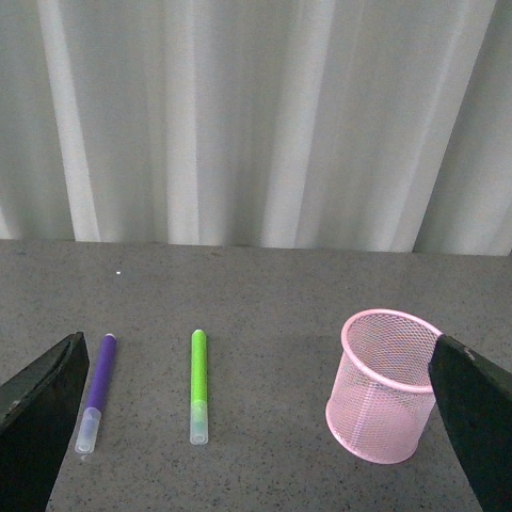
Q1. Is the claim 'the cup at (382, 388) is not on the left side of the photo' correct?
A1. yes

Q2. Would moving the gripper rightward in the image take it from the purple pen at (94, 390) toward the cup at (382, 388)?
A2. yes

